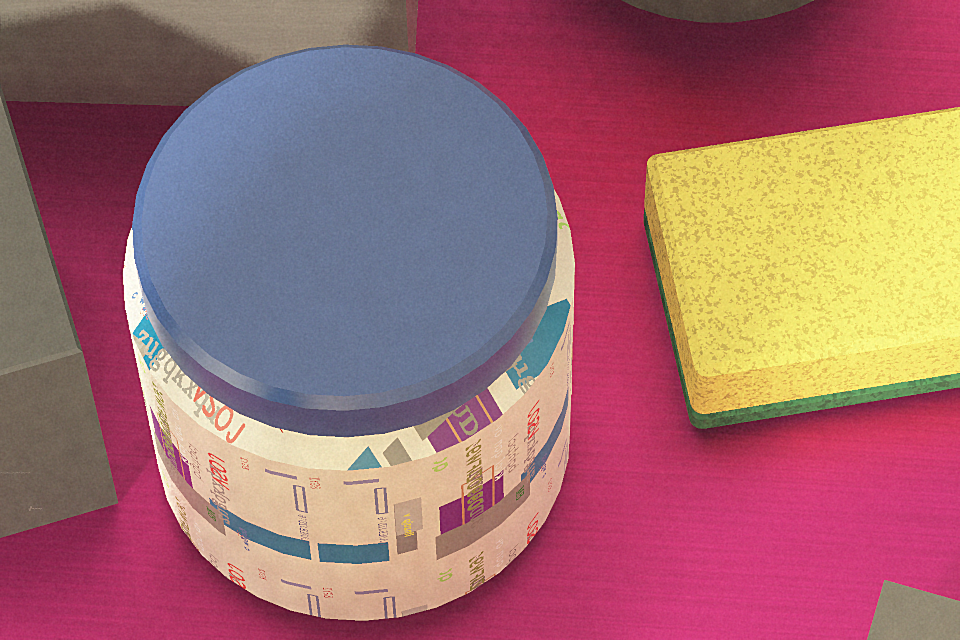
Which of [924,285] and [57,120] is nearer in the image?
[924,285]

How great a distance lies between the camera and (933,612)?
65.3 cm

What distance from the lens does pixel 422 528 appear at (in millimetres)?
676

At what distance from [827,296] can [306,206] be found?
0.13m

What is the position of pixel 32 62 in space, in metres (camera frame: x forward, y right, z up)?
(0.767, -0.102, 0.058)

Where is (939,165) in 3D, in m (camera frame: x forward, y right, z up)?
(0.739, 0.101, 0.034)

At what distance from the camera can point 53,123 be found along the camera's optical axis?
778mm

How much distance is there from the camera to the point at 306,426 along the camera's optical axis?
641mm

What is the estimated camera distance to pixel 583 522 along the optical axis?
72.7 centimetres

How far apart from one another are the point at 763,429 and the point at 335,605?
4.11 inches

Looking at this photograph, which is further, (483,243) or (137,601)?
(137,601)

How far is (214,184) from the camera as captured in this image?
2.155 feet

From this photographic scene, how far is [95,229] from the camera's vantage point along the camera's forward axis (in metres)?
0.76

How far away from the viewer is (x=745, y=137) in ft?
2.54

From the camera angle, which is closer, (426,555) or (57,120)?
(426,555)

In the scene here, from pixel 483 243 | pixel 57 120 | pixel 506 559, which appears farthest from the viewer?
pixel 57 120

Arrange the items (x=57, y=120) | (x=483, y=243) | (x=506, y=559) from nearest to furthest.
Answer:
1. (x=483, y=243)
2. (x=506, y=559)
3. (x=57, y=120)

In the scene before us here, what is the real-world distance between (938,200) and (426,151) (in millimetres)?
133

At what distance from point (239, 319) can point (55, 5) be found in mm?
134

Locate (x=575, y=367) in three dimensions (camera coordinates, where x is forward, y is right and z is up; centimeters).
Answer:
(74.6, 2.1, -1.0)

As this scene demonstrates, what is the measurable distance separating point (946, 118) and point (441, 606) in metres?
0.15

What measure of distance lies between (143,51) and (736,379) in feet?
0.51

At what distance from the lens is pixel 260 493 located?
665 millimetres
